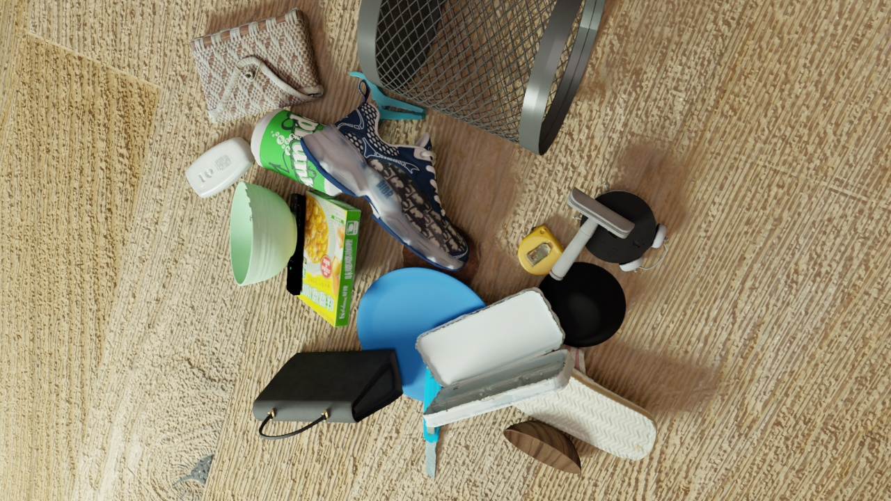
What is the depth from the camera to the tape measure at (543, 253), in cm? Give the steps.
Edges: (554, 236), (523, 268)
Actual span across the line of sight ≈ 6.2 cm
Span in pixels = √((554 − 523)² + (268 − 236)²) = 45 px
Focal length ≈ 640 px
Distance from the camera = focal length × actual span / span in pixels = 640 × 6.2 / 45 = 88.2 cm
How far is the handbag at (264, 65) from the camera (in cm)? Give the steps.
Edges: (201, 81), (313, 52)
Actual span across the line of sight ≈ 16.5 cm
Span in pixels = √((313 − 201)² + (81 − 52)²) = 116 px
Distance from the camera = focal length × actual span / span in pixels = 640 × 16.5 / 116 = 91.0 cm
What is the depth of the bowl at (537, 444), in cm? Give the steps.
Edges: (503, 431), (581, 470)
Actual span across the line of sight ≈ 12.3 cm
Span in pixels = √((581 − 503)² + (470 − 431)²) = 87 px
Distance from the camera = focal length × actual span / span in pixels = 640 × 12.3 / 87 = 90.5 cm
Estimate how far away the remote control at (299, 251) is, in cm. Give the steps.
Edges: (298, 193), (293, 295)
Actual span across the line of sight ≈ 15.2 cm
Span in pixels = √((298 − 293)² + (295 − 193)²) = 102 px
Distance from the camera = focal length × actual span / span in pixels = 640 × 15.2 / 102 = 95.4 cm
